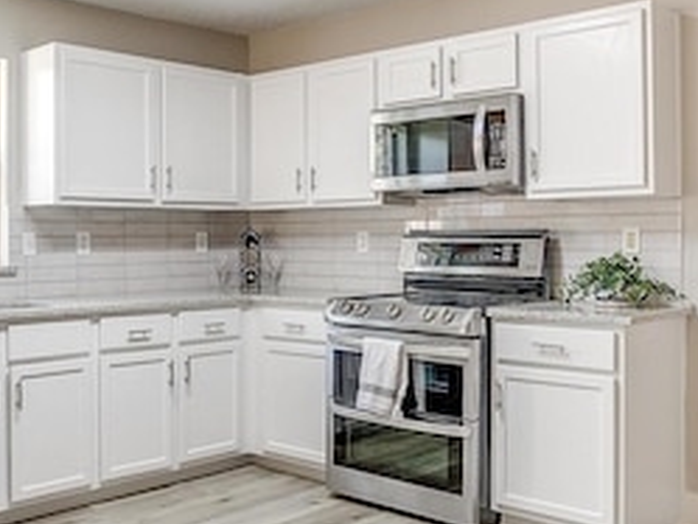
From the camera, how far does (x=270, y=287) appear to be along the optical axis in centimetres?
554

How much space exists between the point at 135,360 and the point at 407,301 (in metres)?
1.30

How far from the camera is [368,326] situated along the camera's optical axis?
4222mm

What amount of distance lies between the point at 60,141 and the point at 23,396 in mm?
1264

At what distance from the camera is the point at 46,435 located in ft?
12.6

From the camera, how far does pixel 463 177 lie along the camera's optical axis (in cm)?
428

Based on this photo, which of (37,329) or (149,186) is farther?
(149,186)

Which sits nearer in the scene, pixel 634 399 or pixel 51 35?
pixel 634 399

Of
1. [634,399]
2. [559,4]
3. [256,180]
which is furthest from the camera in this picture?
[256,180]

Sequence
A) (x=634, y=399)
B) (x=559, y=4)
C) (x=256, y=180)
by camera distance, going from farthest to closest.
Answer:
(x=256, y=180)
(x=559, y=4)
(x=634, y=399)

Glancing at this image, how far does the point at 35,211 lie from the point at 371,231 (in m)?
1.80

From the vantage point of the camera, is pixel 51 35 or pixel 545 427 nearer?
pixel 545 427

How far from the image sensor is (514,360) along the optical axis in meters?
3.89

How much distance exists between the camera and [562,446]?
3788mm

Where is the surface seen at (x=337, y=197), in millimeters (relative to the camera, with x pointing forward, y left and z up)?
(4849, 77, 339)

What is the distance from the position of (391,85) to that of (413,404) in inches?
62.4

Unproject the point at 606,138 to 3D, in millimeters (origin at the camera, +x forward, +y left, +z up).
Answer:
(3977, -1035, 510)

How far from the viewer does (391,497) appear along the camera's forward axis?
163 inches

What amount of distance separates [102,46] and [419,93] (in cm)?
171

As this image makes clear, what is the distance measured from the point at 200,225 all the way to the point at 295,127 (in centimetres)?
86

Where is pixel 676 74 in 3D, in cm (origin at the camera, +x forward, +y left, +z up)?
(401, -132, 77)

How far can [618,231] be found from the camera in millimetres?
4240

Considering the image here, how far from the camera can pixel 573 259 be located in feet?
14.3
